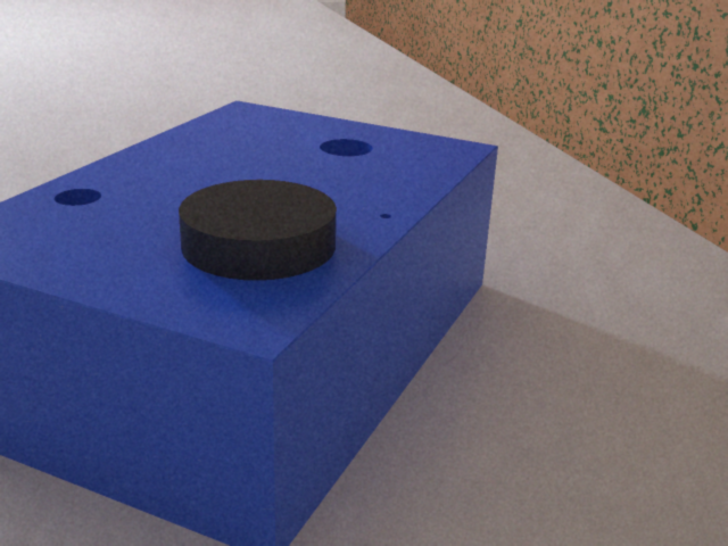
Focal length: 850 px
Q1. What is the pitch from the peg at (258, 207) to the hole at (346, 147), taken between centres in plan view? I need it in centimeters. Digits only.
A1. 10.9

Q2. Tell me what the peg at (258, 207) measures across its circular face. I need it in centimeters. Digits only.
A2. 5.2

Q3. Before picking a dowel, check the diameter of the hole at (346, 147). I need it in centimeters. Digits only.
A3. 2.4

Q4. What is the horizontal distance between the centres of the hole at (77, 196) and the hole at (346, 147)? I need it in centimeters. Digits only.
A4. 12.1

